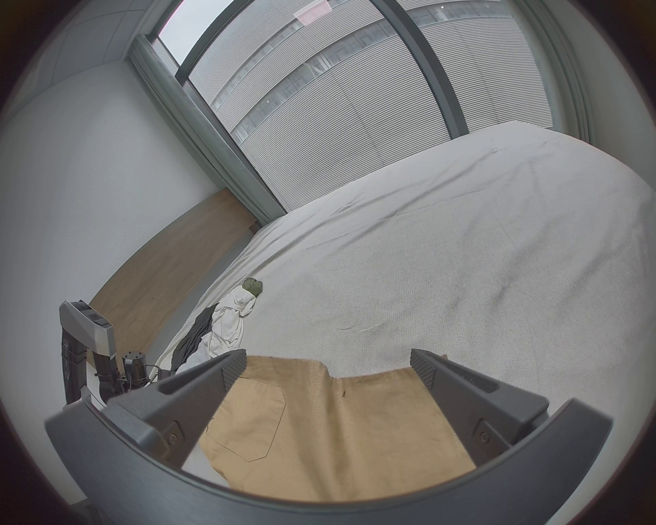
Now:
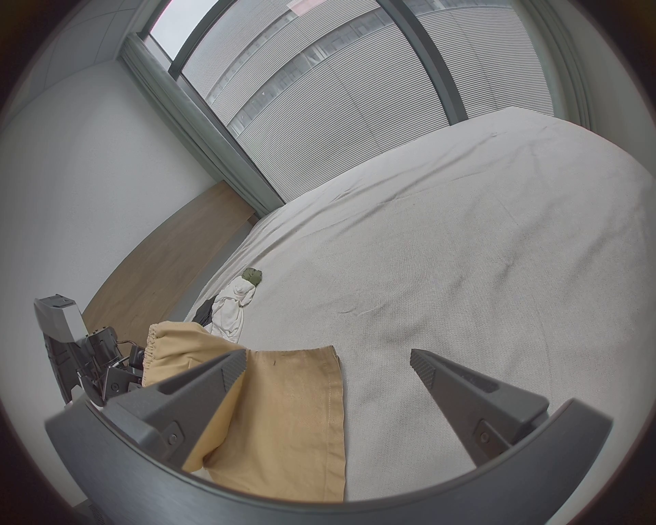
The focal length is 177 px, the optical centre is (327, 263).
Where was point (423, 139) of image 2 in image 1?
[424, 153]
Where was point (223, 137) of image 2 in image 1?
[227, 145]
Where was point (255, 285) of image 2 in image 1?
[256, 296]
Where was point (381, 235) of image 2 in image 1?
[381, 252]
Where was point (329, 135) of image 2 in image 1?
[332, 146]
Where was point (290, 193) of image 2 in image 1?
[292, 203]
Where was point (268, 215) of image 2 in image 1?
[269, 224]
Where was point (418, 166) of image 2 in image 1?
[419, 182]
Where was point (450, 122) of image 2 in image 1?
[451, 136]
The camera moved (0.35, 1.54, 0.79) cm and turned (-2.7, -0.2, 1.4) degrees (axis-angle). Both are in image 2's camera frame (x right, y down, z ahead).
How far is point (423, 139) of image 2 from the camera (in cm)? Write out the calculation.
In image 1: (424, 153)
Lens distortion: too large to triangulate
Depth by eye ≈ 69.4 cm
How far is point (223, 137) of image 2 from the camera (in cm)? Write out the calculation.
In image 1: (227, 145)
Lens distortion: too large to triangulate
Depth by eye ≈ 100.8 cm
